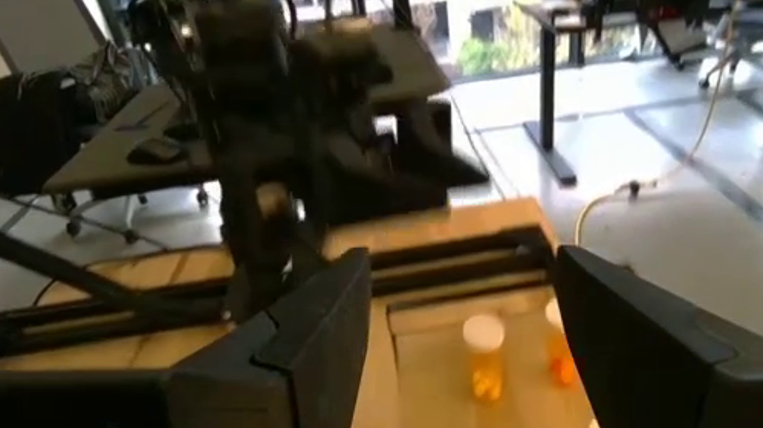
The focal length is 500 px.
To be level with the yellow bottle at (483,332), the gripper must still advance 170 mm.
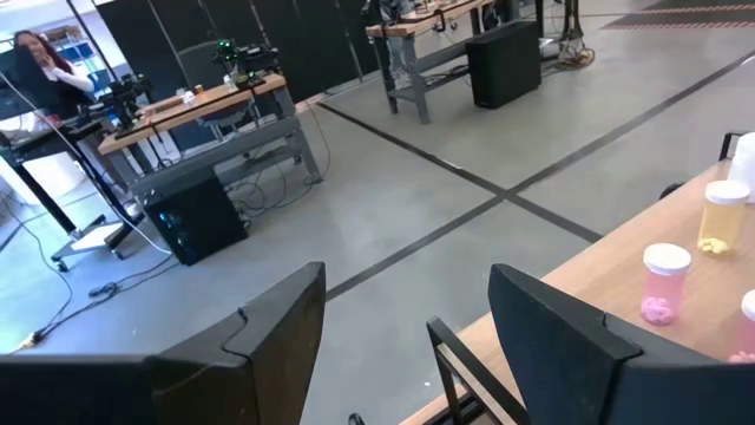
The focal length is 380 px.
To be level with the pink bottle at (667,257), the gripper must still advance 142 mm.
